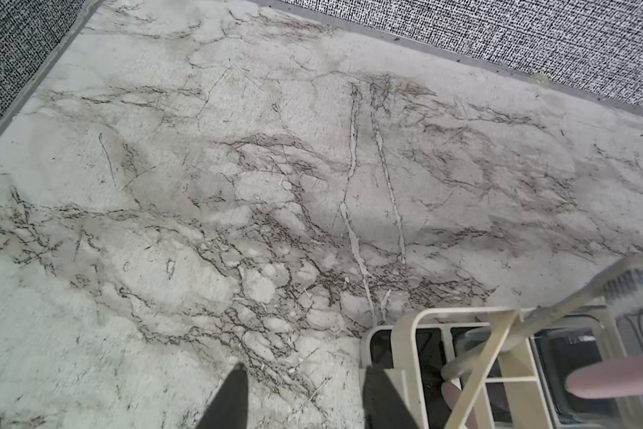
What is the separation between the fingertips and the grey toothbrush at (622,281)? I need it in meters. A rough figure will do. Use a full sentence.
Measured at the fingertips, my distance to the grey toothbrush at (622,281) is 0.14 m.
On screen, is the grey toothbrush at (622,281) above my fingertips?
Yes.
